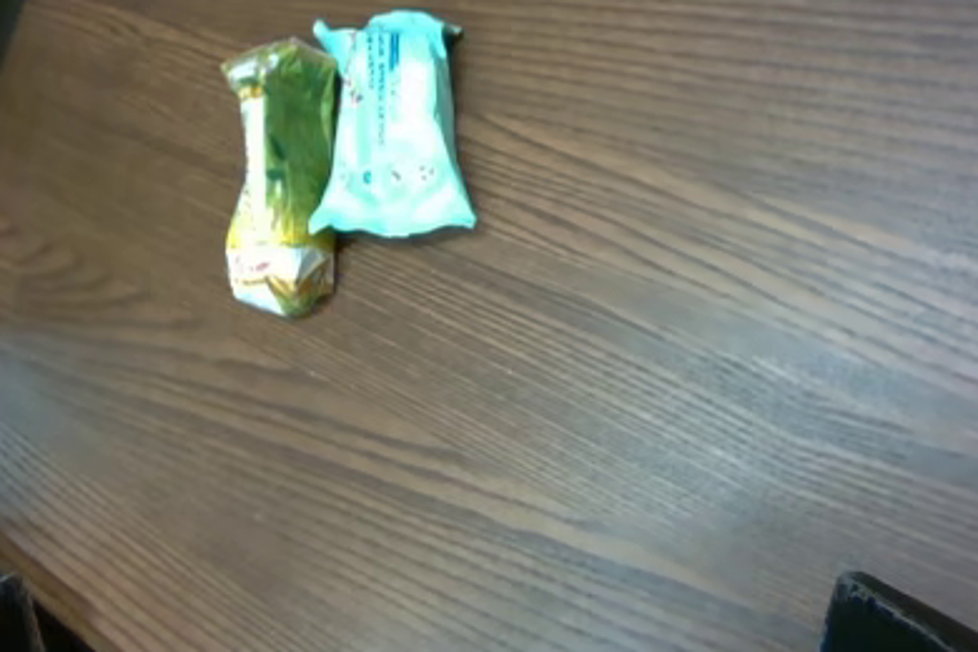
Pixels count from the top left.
<question>Would you be wrong to say the pasta packet at pixel (284, 73) is in neither the centre nor the left of the picture?
a) no
b) yes</question>
<answer>b</answer>
<question>If your eyes travel down the frame, which of the green snack pouch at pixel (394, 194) or the pasta packet at pixel (284, 73) is the final one they meet?
a) the green snack pouch
b) the pasta packet</question>
<answer>a</answer>
